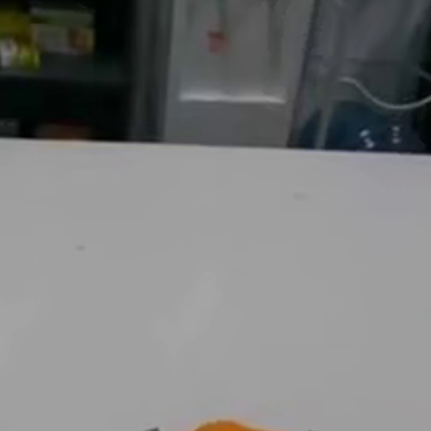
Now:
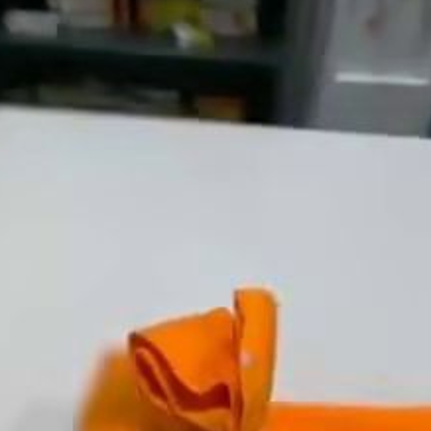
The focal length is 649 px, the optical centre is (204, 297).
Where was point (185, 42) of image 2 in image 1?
[8, 60]
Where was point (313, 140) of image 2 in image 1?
[48, 153]
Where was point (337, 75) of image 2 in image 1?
[181, 94]
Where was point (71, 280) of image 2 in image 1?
out of view
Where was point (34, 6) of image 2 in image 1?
out of view
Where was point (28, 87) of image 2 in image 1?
out of view
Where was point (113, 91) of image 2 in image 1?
out of view
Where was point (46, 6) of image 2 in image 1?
out of view
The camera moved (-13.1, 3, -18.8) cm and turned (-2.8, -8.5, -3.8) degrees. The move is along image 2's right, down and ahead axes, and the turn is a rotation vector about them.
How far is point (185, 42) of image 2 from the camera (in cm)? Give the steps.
In image 1: (8, 60)
Lens distortion: small
Without the rotation = (8, 60) rotated by (2.8, 8.5, 3.8) degrees = (123, 22)
Parallax in x = 123 - 185 = -62 px
Pixels from centre = 123 - 204 = -81 px
Depth = (focal length * move right - pixels from centre * move ahead) / parallax = (649 * (-13.1) - (-81) * (-18.8)) / (-62) = (-8501.9 - 1522.8) / (-62) = -10024.7 / (-62) = 161.7 cm
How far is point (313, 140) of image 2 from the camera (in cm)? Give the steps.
In image 1: (48, 153)
Lens distortion: small
Without the rotation = (48, 153) rotated by (2.8, 8.5, 3.8) degrees = (156, 116)
Parallax in x = 156 - 313 = -157 px
Pixels from centre = 156 - 204 = -48 px
Depth = (focal length * move right - pixels from centre * move ahead) / parallax = (649 * (-13.1) - (-48) * (-18.8)) / (-157) = (-8501.9 - 902.4) / (-157) = -9404.3 / (-157) = 59.9 cm
